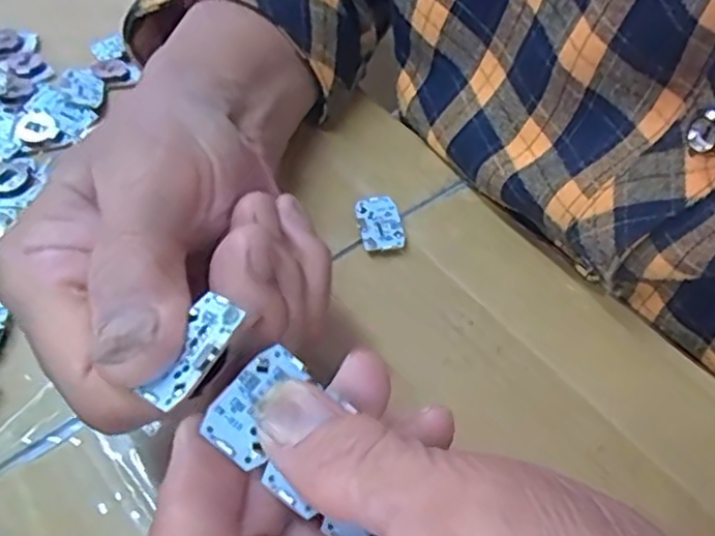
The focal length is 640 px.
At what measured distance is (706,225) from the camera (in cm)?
20.2

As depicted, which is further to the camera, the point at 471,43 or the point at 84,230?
the point at 471,43

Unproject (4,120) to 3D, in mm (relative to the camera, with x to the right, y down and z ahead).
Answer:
(-163, -65, 337)

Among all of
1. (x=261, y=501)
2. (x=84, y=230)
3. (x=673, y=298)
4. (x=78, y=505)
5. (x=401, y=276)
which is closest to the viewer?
(x=261, y=501)

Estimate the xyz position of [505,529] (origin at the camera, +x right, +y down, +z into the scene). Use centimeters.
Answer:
(2.6, 4.6, 10.5)

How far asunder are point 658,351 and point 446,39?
163mm

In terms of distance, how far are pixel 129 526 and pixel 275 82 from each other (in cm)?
17.9

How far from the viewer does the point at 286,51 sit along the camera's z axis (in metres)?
0.292

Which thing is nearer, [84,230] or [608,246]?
[84,230]

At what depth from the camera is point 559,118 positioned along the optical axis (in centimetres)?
25.2

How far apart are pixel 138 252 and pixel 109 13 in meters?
0.521

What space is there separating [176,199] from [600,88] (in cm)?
15.0

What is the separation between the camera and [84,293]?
170 mm

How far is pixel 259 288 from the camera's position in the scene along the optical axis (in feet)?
0.583

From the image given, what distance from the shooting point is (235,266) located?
0.176 metres

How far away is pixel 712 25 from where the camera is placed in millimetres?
185

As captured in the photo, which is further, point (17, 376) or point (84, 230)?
point (17, 376)

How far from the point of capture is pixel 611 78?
226 mm

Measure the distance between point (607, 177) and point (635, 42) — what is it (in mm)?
42

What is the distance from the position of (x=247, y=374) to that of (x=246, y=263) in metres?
0.033

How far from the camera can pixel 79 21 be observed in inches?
23.65

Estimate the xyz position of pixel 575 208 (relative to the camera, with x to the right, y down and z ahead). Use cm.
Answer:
(8.1, -2.1, 23.4)

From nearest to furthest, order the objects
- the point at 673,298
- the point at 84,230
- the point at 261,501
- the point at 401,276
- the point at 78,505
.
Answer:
the point at 261,501
the point at 84,230
the point at 78,505
the point at 673,298
the point at 401,276
